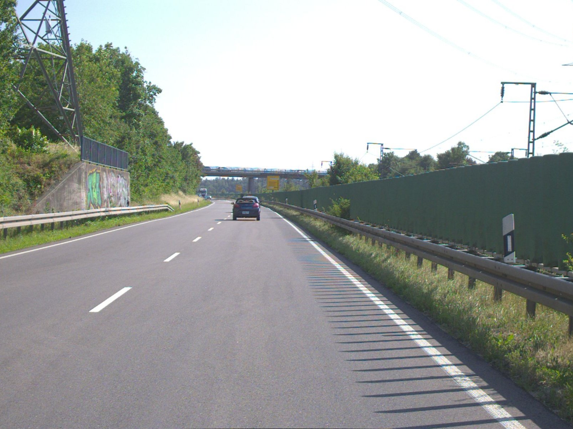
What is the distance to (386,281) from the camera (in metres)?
21.8

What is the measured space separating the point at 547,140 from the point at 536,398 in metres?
48.2

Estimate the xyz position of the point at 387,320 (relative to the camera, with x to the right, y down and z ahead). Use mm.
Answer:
(1246, 1301, 15132)

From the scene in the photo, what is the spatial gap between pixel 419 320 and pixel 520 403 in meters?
5.94

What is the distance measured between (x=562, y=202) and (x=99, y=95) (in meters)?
55.5

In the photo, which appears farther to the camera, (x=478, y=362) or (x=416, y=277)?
(x=416, y=277)

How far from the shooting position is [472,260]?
1677 centimetres

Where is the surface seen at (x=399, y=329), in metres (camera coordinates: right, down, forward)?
(1.30, 1.32, 14.16)

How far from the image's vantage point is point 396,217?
99.7 feet

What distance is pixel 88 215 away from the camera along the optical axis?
4571 cm

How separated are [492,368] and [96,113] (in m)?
57.6

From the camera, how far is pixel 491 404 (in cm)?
917

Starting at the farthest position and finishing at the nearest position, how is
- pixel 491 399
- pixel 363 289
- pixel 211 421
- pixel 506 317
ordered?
1. pixel 363 289
2. pixel 506 317
3. pixel 491 399
4. pixel 211 421

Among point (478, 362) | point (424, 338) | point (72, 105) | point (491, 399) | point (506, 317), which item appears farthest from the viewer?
point (72, 105)

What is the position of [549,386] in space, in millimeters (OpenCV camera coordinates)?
(2147, 1392, 10024)

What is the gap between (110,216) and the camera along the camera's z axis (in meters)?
52.8

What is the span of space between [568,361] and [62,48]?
67.5 metres

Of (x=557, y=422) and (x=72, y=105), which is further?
(x=72, y=105)

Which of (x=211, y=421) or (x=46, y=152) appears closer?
(x=211, y=421)

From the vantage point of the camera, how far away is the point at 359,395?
9.49 m

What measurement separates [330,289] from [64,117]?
49.8 meters

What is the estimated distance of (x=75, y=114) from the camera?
63.2m

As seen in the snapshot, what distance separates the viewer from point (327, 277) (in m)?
22.6
